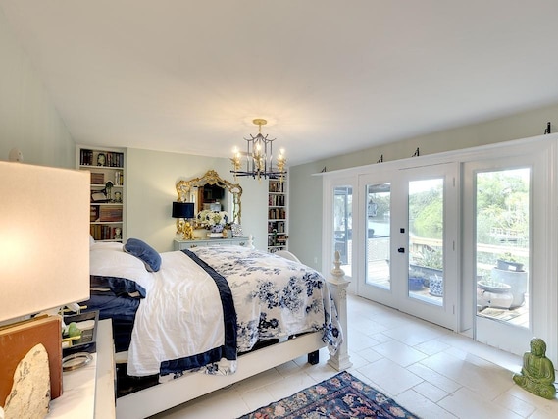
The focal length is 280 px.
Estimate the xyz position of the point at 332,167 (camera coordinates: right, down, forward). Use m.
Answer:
(1.00, -0.77, 5.05)

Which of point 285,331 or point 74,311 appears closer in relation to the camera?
point 74,311

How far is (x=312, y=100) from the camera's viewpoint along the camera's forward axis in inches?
94.4

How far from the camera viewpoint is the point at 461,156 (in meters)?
3.12

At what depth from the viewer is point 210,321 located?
6.50ft

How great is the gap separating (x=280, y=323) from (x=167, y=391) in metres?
0.89

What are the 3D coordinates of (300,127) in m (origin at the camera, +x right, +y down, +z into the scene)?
(0.25, -0.94, 3.16)

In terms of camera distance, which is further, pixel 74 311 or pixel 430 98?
pixel 430 98

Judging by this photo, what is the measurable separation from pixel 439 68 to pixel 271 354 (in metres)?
2.46

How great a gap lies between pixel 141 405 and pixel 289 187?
4904 mm

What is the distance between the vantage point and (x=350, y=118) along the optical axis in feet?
9.36

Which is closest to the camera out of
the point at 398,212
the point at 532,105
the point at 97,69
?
the point at 97,69

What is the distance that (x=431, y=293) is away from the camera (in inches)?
137

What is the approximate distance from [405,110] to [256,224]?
3.75 m

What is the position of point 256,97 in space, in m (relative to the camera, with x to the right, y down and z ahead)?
(-0.18, -0.94, 2.36)

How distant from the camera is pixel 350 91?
7.24 feet

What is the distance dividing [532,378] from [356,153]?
3404 mm

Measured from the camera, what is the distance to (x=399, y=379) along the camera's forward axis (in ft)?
7.65

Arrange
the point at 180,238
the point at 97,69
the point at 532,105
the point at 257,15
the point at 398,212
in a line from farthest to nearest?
1. the point at 180,238
2. the point at 398,212
3. the point at 532,105
4. the point at 97,69
5. the point at 257,15

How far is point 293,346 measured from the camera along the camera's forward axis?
94.0 inches

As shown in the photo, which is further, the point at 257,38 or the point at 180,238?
the point at 180,238

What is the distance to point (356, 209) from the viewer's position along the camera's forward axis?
4.55 meters

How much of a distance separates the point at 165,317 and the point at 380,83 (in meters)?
2.25
